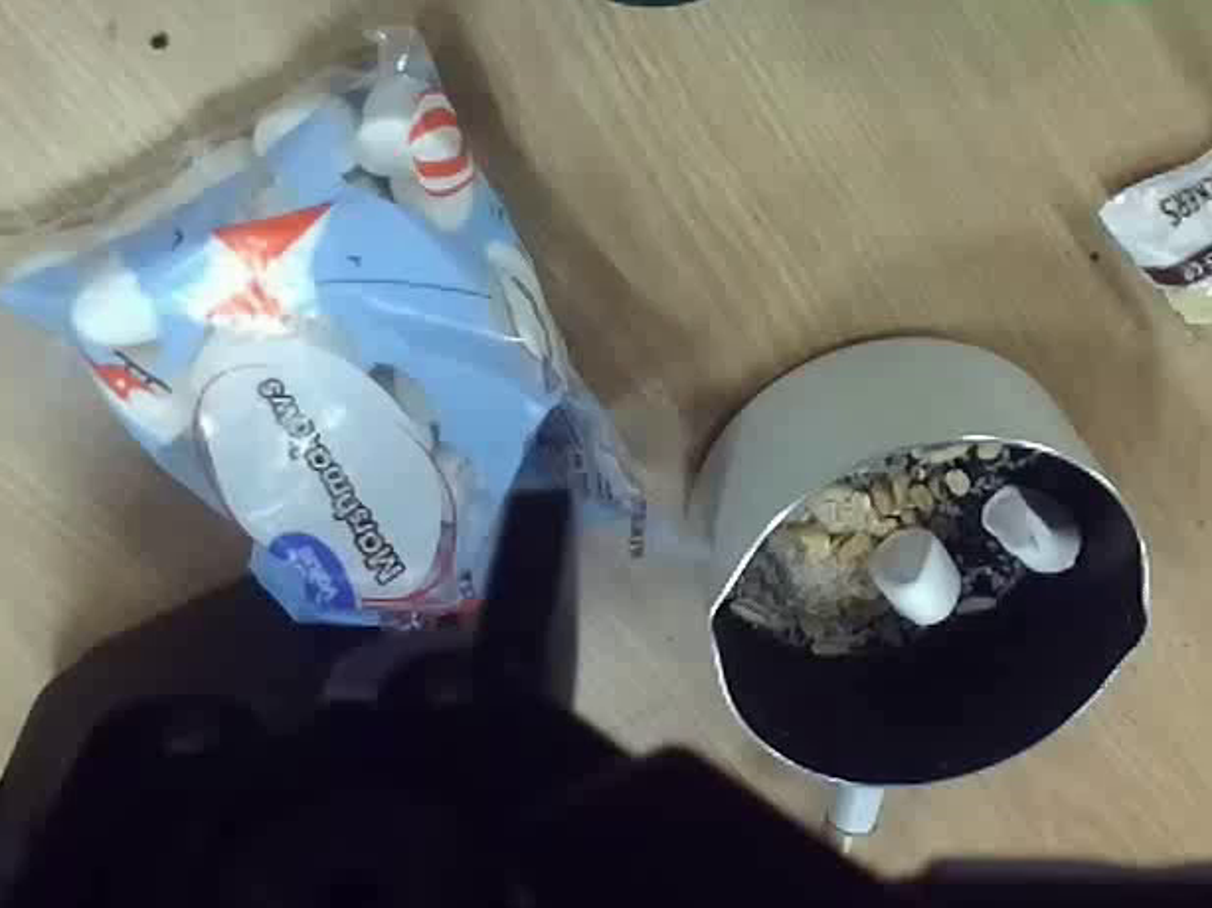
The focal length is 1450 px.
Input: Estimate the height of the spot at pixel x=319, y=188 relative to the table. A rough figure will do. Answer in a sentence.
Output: Its height is 55 mm.
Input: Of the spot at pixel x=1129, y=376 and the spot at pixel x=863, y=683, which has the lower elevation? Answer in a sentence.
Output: The spot at pixel x=1129, y=376 is lower.
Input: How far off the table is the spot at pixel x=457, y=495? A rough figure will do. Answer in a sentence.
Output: Its height is 80 mm.
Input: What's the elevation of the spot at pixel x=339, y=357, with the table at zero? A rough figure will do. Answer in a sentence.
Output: Its height is 70 mm.
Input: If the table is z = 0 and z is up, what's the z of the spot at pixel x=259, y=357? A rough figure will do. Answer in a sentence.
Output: Its height is 68 mm.
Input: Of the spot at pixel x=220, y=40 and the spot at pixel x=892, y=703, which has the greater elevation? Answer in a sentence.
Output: It's the spot at pixel x=892, y=703.
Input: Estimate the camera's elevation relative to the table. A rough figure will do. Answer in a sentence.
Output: It's 478 mm up.
